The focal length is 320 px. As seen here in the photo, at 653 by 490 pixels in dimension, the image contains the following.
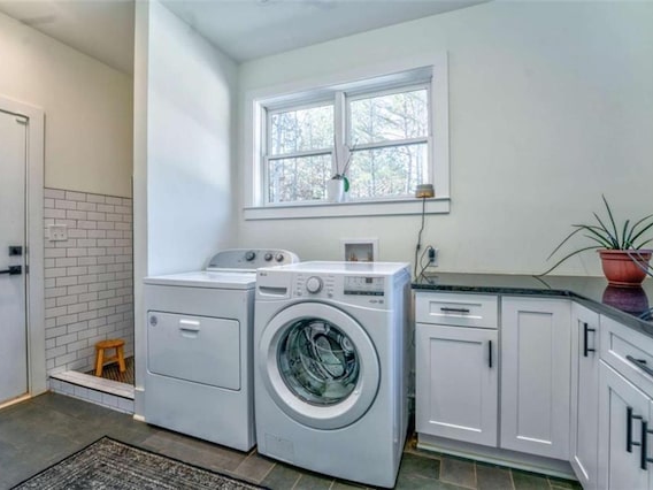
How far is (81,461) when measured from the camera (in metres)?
1.60

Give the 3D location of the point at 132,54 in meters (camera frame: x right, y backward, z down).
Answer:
(-1.62, -2.68, -1.59)

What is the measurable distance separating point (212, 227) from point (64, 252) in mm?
1162

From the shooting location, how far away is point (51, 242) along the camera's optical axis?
2416 millimetres

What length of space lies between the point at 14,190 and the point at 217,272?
1.49m

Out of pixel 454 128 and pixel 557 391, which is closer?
pixel 557 391

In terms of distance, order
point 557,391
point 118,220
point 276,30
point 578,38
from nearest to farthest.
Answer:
point 557,391 → point 578,38 → point 276,30 → point 118,220

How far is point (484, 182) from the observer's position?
80.9 inches

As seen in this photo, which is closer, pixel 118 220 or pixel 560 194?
pixel 560 194

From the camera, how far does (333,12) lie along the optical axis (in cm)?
215

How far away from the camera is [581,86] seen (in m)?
1.88

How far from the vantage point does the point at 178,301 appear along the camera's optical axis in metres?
1.80

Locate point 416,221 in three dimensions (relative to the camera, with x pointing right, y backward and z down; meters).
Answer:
(0.63, -2.20, -0.16)

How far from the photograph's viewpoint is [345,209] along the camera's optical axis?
2389 mm

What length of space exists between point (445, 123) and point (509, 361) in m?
1.51

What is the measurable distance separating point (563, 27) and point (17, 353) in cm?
414

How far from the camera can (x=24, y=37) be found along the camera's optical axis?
2261mm

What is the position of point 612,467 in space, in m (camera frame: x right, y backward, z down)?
(0.95, -1.05, 0.74)

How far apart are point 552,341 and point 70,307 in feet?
10.6

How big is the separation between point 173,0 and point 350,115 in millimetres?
1372

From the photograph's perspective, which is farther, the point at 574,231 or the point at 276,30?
the point at 276,30

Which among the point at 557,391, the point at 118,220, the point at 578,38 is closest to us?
the point at 557,391

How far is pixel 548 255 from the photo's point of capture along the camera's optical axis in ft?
6.29
